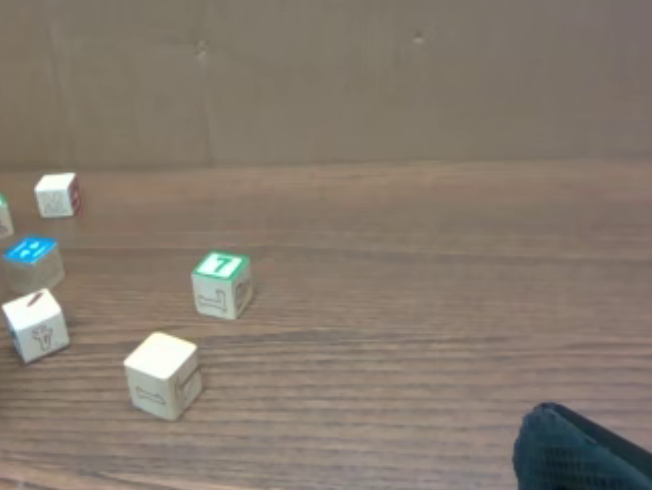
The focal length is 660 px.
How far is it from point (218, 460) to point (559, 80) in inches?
16.79

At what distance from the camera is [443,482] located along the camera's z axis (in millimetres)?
321

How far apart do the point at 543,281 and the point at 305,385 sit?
17.7 cm

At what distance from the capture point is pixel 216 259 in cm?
42.8

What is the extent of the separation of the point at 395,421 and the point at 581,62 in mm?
367

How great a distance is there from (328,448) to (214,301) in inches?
5.07

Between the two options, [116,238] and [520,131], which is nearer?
[116,238]

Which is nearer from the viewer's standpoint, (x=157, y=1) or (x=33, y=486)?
(x=33, y=486)

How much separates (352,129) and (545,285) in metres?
0.236

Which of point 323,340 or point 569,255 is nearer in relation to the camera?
point 323,340

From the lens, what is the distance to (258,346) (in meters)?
0.402

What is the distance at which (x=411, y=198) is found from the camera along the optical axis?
1.851ft

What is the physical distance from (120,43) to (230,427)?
398 millimetres

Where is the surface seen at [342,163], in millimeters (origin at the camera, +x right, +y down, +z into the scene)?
(13, -77, 629)

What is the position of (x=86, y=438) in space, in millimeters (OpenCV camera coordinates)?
(-126, 102, 339)

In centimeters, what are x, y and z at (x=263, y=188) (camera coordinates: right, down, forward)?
(-5.8, -5.1, 59.1)

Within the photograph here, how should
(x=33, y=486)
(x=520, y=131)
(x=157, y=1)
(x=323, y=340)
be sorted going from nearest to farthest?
1. (x=33, y=486)
2. (x=323, y=340)
3. (x=157, y=1)
4. (x=520, y=131)

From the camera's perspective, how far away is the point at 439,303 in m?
0.437

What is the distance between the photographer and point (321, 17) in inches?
22.20

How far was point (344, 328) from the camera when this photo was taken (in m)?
0.418

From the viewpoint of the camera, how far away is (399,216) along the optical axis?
53.7cm

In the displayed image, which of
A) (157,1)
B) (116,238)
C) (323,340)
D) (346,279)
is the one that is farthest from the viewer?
(157,1)

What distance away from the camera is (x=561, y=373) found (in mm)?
382
